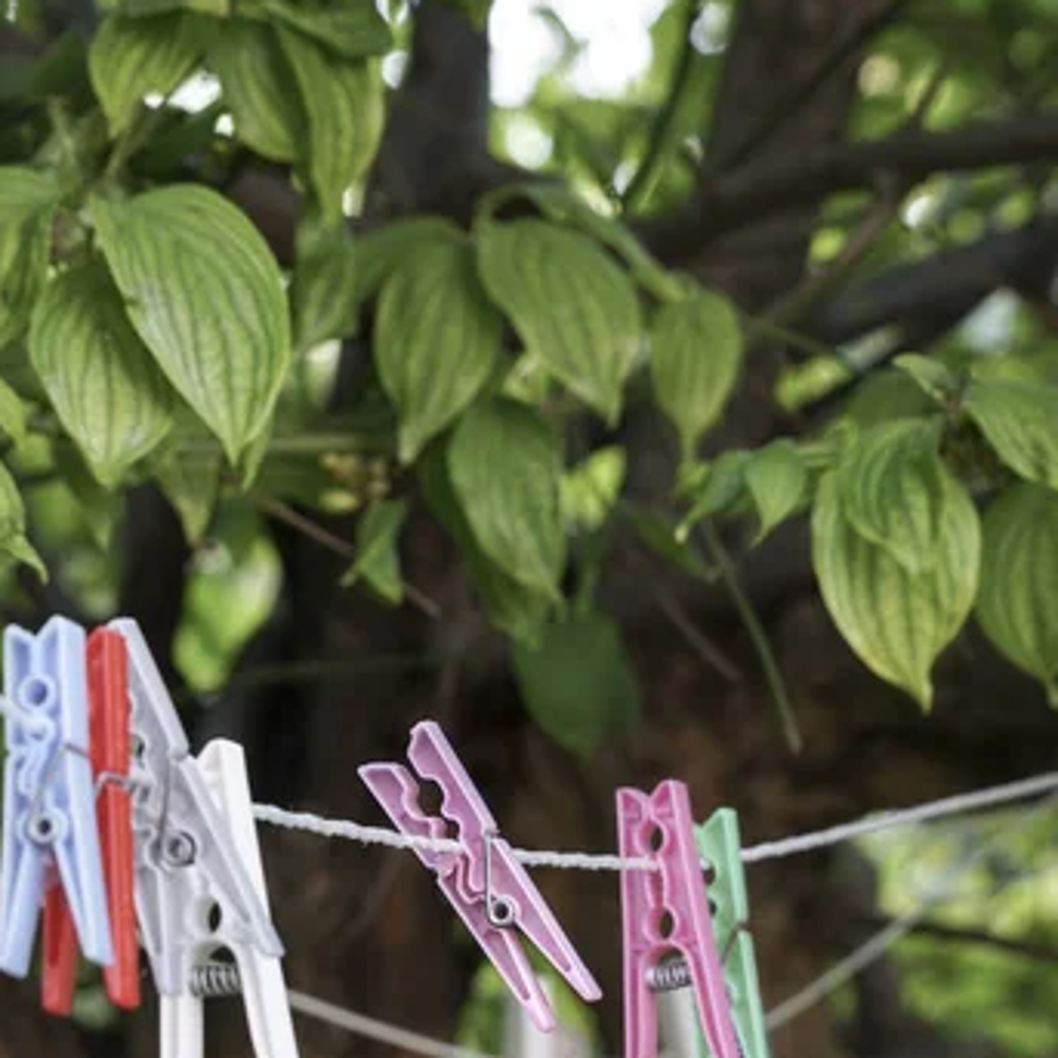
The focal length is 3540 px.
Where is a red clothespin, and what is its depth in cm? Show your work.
Location: (109, 837)
Edges: (66, 1013), (115, 630)
Size in the image = √((115 - 66)² + (1013 - 630)²) = 386 px
Real size ≈ 7.5 cm
Distance = focal length × real size / size in the image = 3540 × 7.5 / 386 = 68.8 cm
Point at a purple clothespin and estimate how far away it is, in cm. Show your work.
Location: (47, 797)
Edges: (26, 973), (47, 621)
Size in the image = √((47 - 26)² + (973 - 621)²) = 353 px
Real size ≈ 6.8 cm
Distance = focal length × real size / size in the image = 3540 × 6.8 / 353 = 68.2 cm
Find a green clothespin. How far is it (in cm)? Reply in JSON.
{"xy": [735, 954], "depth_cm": 78.5}
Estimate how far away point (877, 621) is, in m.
0.777
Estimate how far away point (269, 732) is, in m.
1.247
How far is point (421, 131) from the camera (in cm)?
112.7
